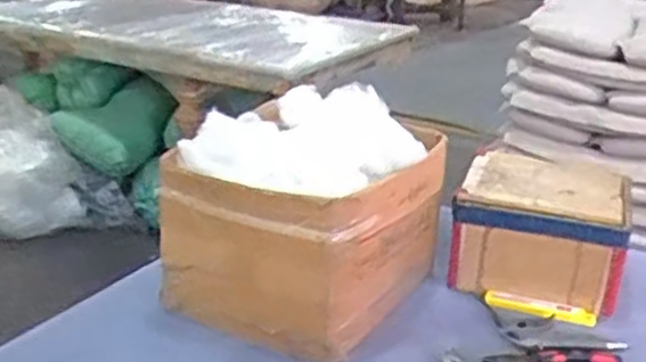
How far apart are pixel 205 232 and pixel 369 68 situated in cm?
186.9

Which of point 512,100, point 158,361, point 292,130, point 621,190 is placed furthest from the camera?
point 512,100

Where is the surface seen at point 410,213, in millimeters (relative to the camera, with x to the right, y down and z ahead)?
(103, 38, 971)

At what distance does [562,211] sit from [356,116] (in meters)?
0.287

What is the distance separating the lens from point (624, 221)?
103.5 centimetres

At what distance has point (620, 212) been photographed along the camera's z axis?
3.535ft

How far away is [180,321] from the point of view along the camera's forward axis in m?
0.960

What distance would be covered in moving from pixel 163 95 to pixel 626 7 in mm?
1558

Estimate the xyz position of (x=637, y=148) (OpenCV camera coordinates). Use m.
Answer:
(0.677, -0.070, 1.792)

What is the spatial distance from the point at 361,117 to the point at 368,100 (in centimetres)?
2.8

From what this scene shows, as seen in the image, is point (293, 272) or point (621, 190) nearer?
point (293, 272)

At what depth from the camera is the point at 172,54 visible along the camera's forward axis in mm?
2681

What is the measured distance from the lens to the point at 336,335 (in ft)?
2.904

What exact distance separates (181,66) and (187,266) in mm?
1742

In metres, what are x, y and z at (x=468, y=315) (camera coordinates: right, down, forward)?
(0.179, 0.166, 1.017)

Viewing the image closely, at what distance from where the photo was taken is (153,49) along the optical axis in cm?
276.8

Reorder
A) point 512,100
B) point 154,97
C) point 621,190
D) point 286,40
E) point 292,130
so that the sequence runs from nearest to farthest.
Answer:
point 292,130
point 621,190
point 512,100
point 286,40
point 154,97

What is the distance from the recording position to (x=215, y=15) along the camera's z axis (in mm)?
2850

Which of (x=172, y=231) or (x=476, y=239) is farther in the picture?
(x=476, y=239)

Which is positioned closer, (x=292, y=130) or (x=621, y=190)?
(x=292, y=130)

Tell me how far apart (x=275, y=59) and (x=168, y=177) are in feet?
5.054

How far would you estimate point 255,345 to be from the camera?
36.02 inches

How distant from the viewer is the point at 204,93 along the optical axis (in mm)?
2718
